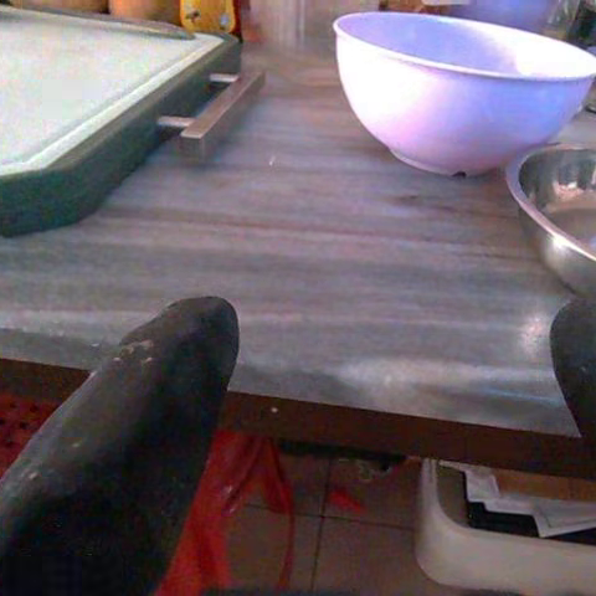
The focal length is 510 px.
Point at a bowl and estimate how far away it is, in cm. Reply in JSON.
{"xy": [457, 93], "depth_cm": 22.1}
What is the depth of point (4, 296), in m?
0.167
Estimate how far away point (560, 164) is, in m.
0.251
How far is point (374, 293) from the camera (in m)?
0.191
